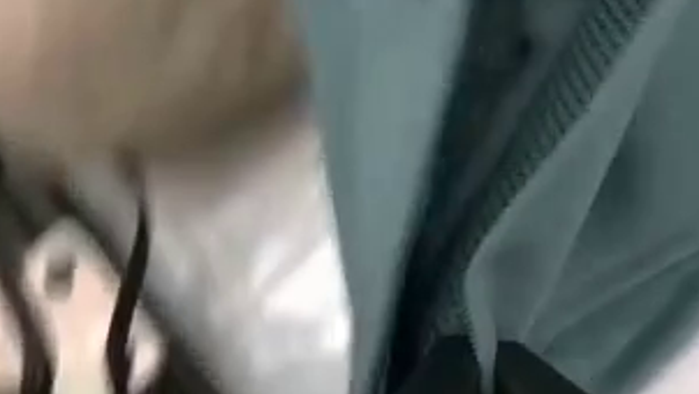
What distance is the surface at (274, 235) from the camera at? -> 0.231 m from the camera.
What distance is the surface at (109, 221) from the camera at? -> 0.234 m from the camera.
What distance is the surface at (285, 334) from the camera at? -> 0.226 m from the camera.
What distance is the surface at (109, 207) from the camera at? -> 0.236 m from the camera.
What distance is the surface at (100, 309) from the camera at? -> 0.221 m from the camera.
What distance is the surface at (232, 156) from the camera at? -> 0.237 m from the camera.
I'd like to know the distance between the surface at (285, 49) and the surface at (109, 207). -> Around 0.076 m, point to point.
